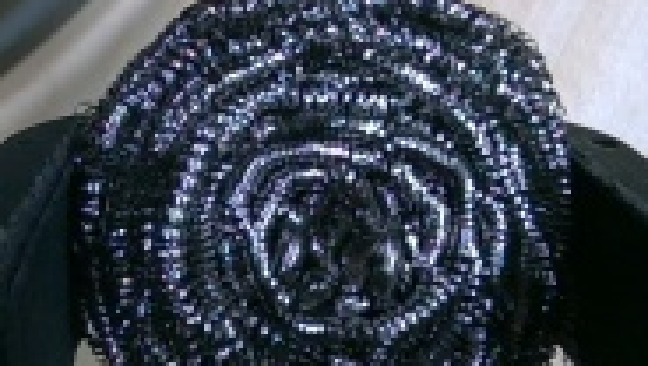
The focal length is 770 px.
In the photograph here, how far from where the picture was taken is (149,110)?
0.083m

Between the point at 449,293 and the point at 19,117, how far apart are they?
11.6cm

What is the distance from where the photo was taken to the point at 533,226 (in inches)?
3.42

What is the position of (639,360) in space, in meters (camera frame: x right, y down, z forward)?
(0.031, 0.018, 0.082)

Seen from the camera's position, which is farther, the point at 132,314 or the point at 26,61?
the point at 26,61

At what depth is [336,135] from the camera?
82 mm

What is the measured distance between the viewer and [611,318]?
0.086 meters

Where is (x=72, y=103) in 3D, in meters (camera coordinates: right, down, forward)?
(-0.057, -0.018, 0.166)

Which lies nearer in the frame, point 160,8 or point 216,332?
point 216,332

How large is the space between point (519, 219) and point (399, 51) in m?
0.023

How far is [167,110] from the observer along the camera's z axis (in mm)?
82

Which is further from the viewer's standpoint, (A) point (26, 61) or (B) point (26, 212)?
(A) point (26, 61)

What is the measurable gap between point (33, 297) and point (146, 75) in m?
0.027

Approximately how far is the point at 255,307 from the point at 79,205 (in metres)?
0.023

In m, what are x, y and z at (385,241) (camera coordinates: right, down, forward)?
(0.006, 0.006, 0.083)

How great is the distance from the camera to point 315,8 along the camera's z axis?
0.270 ft

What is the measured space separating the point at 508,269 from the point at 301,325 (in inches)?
0.92

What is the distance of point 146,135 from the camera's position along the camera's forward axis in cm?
8.3

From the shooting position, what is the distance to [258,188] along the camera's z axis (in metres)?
0.082

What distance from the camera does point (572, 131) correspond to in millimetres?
100

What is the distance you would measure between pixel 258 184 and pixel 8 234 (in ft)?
0.086
